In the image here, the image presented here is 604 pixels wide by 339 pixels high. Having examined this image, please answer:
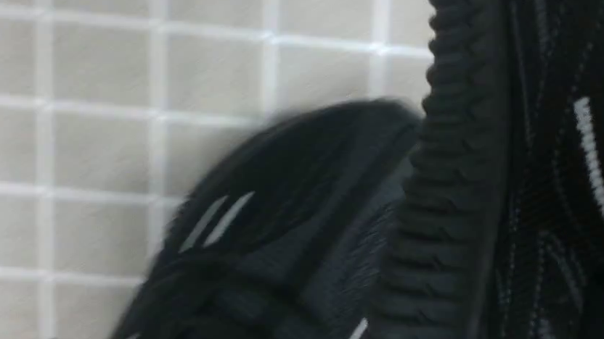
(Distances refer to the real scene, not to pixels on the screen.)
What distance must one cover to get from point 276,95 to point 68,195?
105 mm

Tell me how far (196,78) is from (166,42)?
0.79 inches

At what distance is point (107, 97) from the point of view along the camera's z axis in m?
0.30

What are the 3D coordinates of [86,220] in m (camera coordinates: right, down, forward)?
(-0.098, 0.023, 0.312)

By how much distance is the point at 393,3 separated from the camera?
291 mm

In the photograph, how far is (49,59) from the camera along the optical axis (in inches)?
11.84

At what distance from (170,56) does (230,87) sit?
2.9 cm

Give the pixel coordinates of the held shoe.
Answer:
(546, 191)

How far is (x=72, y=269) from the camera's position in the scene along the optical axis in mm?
316

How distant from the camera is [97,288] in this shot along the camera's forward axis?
317mm

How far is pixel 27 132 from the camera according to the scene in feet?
1.01

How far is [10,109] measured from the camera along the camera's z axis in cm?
30.5

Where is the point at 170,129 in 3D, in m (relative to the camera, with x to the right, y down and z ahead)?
(-0.059, -0.018, 0.303)

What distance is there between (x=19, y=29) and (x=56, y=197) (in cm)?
7.6

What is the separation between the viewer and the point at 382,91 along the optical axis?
296 mm
